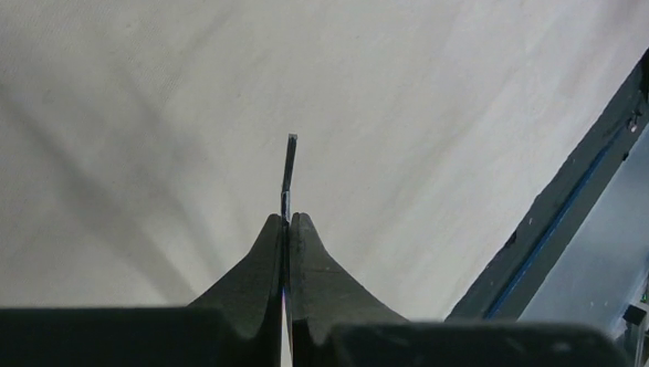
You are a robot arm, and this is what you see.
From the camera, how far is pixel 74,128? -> Roughly 136 mm.
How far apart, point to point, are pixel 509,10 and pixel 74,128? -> 250 mm
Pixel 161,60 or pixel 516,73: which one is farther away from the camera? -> Pixel 516,73 sits farther back.
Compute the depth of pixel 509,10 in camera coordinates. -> I'd say 284 mm.
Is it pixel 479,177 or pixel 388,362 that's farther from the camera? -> It's pixel 479,177.
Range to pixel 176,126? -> I'd estimate 159 mm.
